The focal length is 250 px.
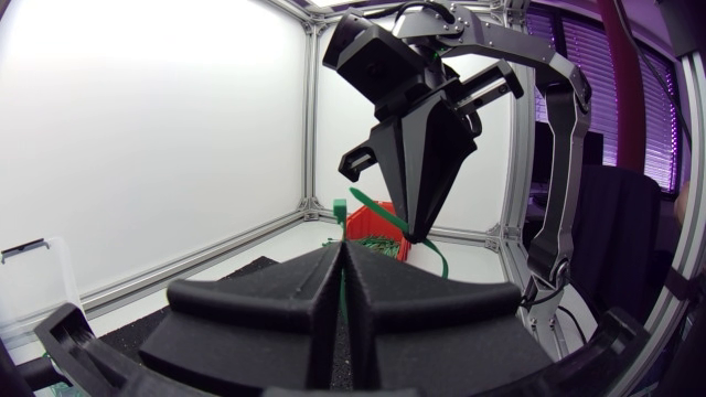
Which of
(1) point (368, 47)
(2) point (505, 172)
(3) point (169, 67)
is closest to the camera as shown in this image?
(1) point (368, 47)

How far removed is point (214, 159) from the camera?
583 mm

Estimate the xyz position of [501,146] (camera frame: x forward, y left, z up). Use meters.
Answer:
(0.649, -0.484, 0.102)

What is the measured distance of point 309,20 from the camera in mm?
788

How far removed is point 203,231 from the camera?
564 millimetres

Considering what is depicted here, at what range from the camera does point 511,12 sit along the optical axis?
0.504 m

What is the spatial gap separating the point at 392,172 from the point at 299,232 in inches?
27.67

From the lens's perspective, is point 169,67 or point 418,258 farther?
point 418,258

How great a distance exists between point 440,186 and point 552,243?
1.041ft

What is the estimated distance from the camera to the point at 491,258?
1.954 ft

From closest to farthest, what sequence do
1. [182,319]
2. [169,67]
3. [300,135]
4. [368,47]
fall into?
[182,319], [368,47], [169,67], [300,135]

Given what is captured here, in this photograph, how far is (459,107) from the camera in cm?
16.3

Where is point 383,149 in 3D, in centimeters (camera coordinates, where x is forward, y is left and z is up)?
(16.7, -2.8, 2.1)

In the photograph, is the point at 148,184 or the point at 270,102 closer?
the point at 148,184

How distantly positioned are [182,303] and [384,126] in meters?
0.169

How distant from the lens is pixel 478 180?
69.8cm

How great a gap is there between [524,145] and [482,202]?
0.739 ft

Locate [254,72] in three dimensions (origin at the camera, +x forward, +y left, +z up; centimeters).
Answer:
(65.6, 26.0, 31.6)

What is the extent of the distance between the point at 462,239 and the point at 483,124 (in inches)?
14.43

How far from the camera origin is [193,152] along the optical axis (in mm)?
521

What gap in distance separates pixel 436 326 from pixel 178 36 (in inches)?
25.39

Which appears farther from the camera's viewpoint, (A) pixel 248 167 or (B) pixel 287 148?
(B) pixel 287 148

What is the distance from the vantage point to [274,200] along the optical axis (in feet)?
2.666
